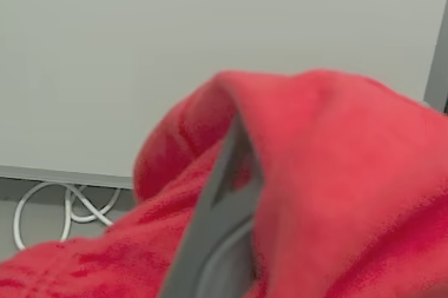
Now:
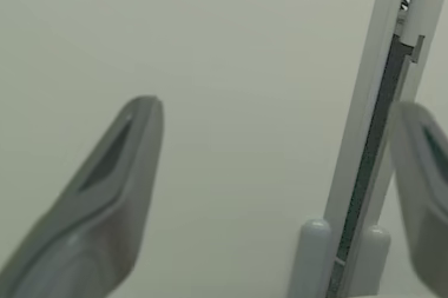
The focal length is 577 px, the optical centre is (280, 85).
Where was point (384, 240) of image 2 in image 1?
out of view
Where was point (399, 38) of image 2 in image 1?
out of view
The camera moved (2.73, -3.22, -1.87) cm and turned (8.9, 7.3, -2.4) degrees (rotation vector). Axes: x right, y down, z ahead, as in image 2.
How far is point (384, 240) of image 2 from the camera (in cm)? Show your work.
Match in image 1: out of view, so can't triangulate
Depth by eye ≈ 75.7 cm
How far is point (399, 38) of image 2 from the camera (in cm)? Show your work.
Match in image 1: out of view, so can't triangulate
Depth by eye ≈ 68.0 cm
